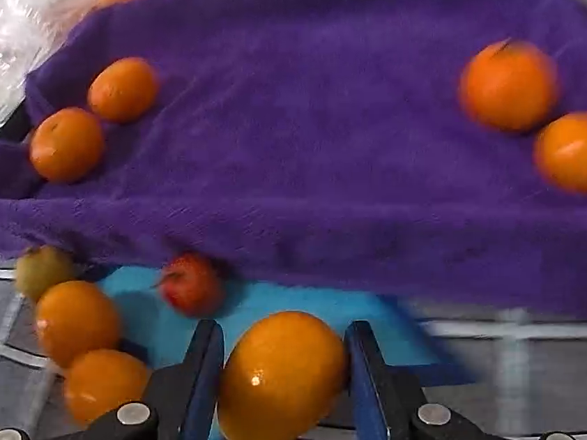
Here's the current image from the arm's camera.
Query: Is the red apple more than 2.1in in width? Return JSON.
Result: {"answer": false}
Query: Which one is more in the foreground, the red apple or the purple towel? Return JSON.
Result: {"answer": "red apple"}
